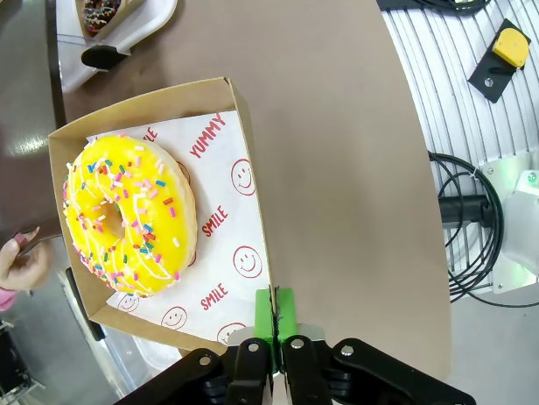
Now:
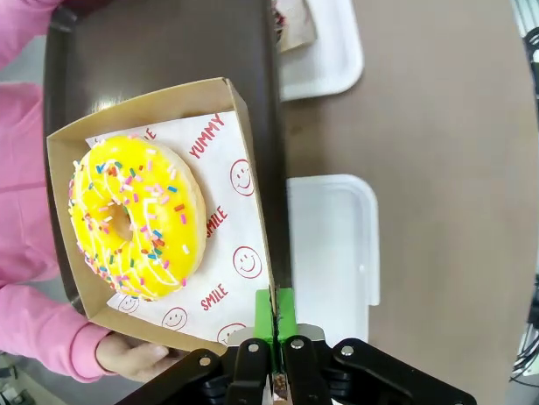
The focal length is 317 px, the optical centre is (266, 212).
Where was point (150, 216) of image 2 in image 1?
moved
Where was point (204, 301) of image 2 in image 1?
moved
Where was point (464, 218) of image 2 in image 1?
[301, 92]
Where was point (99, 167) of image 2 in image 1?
moved
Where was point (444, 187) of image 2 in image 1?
[271, 69]
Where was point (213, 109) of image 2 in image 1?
moved
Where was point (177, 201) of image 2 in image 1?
moved
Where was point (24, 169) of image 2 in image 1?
out of view
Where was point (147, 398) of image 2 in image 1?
on the gripper
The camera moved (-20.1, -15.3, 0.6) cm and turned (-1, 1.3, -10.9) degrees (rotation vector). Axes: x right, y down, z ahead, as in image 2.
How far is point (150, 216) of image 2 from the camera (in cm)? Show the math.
In image 1: it moved, so can't triangulate
Depth by eye ≈ 14.4 cm
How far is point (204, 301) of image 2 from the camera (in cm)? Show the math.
In image 1: it moved, so can't triangulate
Depth by eye ≈ 18.3 cm
